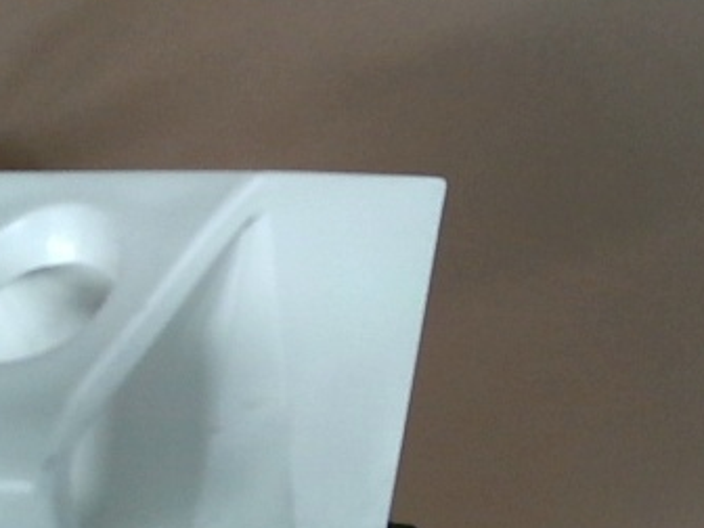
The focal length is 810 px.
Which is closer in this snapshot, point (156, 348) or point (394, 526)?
point (156, 348)

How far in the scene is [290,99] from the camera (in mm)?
404

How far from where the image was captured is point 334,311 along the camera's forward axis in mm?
132

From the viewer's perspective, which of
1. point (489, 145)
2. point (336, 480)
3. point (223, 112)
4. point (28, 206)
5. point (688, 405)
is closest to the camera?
point (28, 206)

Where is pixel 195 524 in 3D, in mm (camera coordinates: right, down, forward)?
(-24, 41, 123)

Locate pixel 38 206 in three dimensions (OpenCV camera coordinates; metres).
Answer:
(-0.043, -0.008, 0.108)

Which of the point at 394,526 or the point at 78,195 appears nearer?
the point at 78,195

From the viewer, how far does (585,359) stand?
0.455m

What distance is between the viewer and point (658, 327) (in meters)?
0.458

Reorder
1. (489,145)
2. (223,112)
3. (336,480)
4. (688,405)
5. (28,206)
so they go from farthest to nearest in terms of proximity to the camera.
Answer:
(688,405), (489,145), (223,112), (336,480), (28,206)

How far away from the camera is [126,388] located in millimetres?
108

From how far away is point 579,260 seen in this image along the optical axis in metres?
0.444

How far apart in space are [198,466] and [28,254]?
0.134 ft

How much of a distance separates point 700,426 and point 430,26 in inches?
10.37

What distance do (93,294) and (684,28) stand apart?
39.8 centimetres

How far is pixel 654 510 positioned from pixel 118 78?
37.4 centimetres

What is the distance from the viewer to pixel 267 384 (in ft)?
0.416

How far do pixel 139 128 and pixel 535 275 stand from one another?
21.8 cm

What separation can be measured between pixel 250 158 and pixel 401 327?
0.278 metres

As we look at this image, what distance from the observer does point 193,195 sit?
0.372 feet

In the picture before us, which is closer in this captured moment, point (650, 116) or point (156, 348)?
point (156, 348)

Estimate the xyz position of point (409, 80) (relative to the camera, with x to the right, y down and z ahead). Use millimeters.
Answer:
(27, -91, 413)

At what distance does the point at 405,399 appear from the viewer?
143 millimetres
